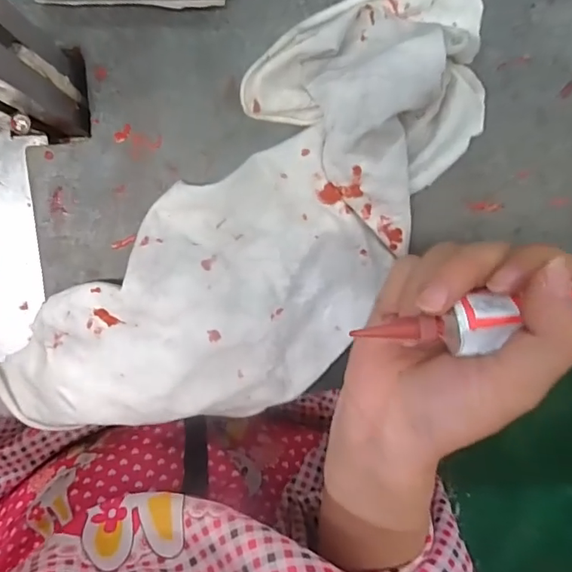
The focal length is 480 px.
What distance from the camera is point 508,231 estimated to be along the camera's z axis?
1.035 feet

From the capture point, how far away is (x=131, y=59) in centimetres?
27.0

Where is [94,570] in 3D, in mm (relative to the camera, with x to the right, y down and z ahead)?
(-99, 143, 242)

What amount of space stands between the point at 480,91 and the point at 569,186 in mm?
83

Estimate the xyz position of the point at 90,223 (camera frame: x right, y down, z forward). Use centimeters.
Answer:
(-12.1, -3.9, 28.1)

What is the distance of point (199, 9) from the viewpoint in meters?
0.270

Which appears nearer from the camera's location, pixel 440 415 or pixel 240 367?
pixel 440 415

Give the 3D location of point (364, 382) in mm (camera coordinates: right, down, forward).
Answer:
(35, 45, 233)

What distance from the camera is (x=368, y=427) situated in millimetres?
227

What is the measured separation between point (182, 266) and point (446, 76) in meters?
0.190

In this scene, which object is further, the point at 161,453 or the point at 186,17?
the point at 161,453

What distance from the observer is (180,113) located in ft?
0.918

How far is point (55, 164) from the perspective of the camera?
0.271 metres

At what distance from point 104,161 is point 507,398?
23.9cm

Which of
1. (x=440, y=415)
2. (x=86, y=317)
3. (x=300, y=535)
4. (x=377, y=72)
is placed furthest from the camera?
(x=300, y=535)

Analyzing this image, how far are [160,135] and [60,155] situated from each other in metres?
0.061

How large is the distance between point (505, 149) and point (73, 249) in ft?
0.899

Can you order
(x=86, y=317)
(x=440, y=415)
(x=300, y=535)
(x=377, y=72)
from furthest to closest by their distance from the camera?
(x=300, y=535) > (x=86, y=317) > (x=377, y=72) > (x=440, y=415)

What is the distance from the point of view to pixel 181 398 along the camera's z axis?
298 millimetres

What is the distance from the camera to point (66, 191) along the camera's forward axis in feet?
0.903

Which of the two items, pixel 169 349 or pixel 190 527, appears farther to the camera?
pixel 169 349

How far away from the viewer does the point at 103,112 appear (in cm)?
27.1

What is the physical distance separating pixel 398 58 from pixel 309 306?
14.8cm
